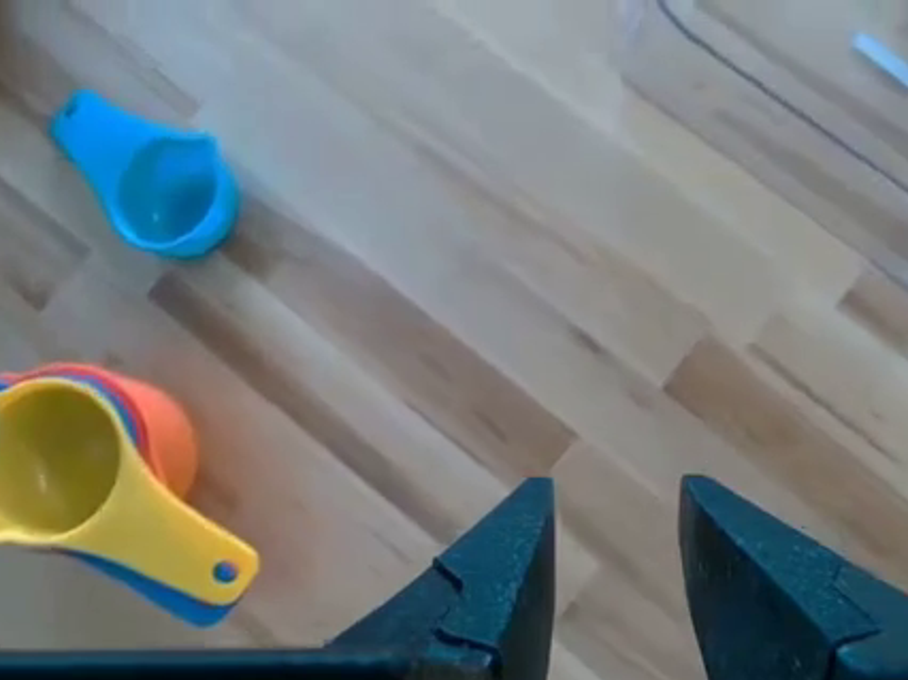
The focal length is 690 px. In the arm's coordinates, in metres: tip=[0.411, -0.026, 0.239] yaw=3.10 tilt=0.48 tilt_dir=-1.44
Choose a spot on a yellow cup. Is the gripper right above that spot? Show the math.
Yellow cup: pixel (73, 499)
Spot straight below the gripper: (622, 478)
Gap right in the picture ≈ -0.261 m
Gap up in the picture ≈ -0.011 m
Picture right, in the arm's axes = (cos(yaw), sin(yaw)) = (cos(3.10), sin(3.10)) = (-0.999, 0.042)
Picture up, in the arm's axes = (-sin(yaw), cos(yaw)) = (-0.042, -0.999)
Move = gap right · picture right + gap up · picture up = -0.261 · (-0.999, 0.042) + (-0.011) · (-0.042, -0.999) = (0.261, 0.000) m
Goal = tip + move = (0.411, -0.026) + (0.261, 0.000) = (0.672, -0.026) m
Length of the move = √(0.261² + 0.000²) = 0.261 m
Lined up (within 0.02 m)? 0.261 ≥ 0.02, so no
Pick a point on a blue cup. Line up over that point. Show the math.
Blue cup: pixel (154, 169)
Spot straight below the gripper: (622, 478)
Gap right in the picture ≈ -0.244 m
Gap up in the picture ≈ 0.160 m
Picture right, in the arm's axes = (cos(yaw), sin(yaw)) = (cos(3.10), sin(3.10)) = (-0.999, 0.042)
Picture up, in the arm's axes = (-sin(yaw), cos(yaw)) = (-0.042, -0.999)
Move = gap right · picture right + gap up · picture up = -0.244 · (-0.999, 0.042) + 0.160 · (-0.042, -0.999) = (0.237, -0.170) m
Goal = tip + move = (0.411, -0.026) + (0.237, -0.170) = (0.648, -0.196) m
Length of the move = √(0.237² + (-0.170)²) = 0.292 m
Lined up before moving (within 0.02 m)? 0.292 ≥ 0.02, so no
